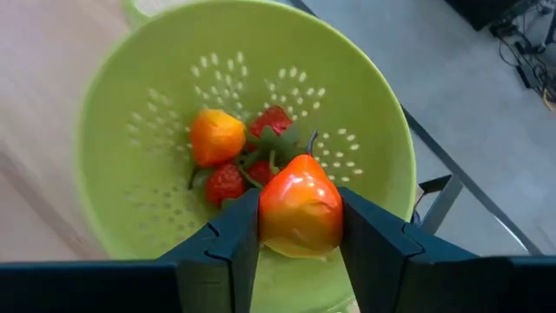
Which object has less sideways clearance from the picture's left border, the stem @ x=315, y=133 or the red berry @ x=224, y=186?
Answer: the red berry
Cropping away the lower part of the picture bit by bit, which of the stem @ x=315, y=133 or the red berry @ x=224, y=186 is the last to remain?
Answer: the stem
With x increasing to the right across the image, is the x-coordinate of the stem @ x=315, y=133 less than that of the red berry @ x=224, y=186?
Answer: no
